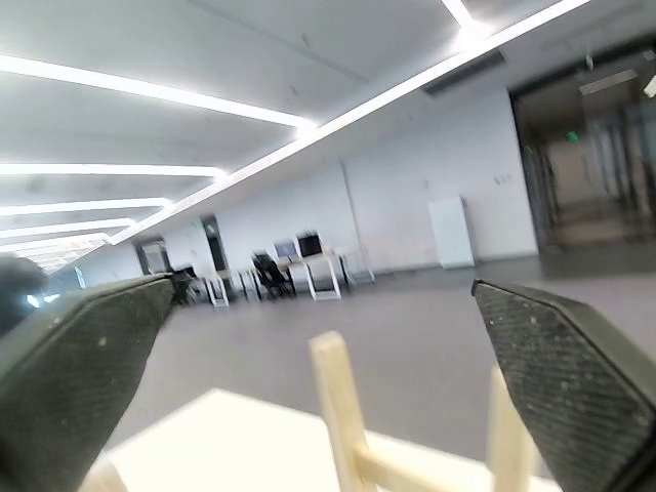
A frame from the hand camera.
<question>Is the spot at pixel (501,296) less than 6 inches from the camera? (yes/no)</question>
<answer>yes</answer>
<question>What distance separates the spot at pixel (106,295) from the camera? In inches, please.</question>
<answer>About 2.7 inches from the camera.</answer>
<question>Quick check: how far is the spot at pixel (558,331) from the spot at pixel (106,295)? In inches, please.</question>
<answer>I get 3.8 inches.</answer>
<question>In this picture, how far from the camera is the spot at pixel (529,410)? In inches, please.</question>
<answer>About 2.9 inches from the camera.</answer>
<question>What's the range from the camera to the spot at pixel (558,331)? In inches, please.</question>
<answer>About 2.5 inches from the camera.</answer>
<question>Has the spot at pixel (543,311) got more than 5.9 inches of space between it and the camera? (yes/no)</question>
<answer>no</answer>
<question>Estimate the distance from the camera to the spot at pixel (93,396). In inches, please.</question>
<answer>Somewhere near 2.5 inches.</answer>
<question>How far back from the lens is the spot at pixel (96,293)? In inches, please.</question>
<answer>It's roughly 2.6 inches from the lens.</answer>
